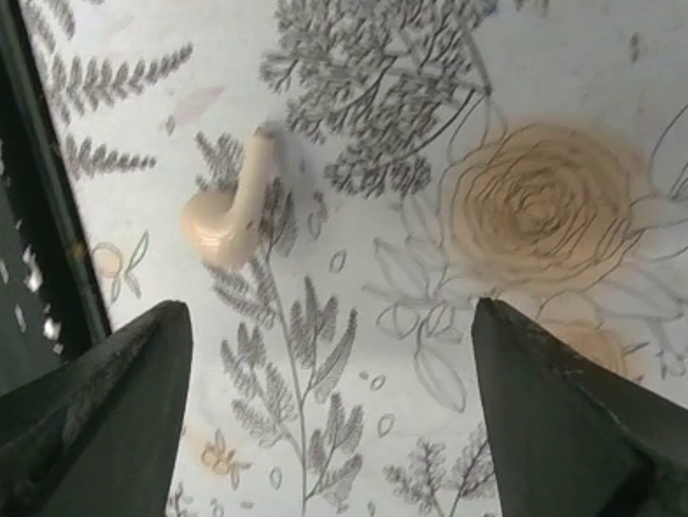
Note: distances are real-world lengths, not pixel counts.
| distance between pixel <48, 468> and pixel <520, 142> | 11.4 cm. |
| sensor-to-pixel <631, 34> distance | 14.5 cm. |
| camera range to pixel <662, 2> | 14.1 cm. |
| 3D distance between pixel <207, 165> and pixel <631, 34> | 9.3 cm. |
| viewer distance to pixel <538, 435> | 10.3 cm. |
| lens-to-pixel <207, 165> distance | 17.2 cm. |
| est. distance pixel <662, 2> to pixel <538, 435> | 8.8 cm. |
| sensor-to-pixel <520, 142> distance | 15.8 cm. |
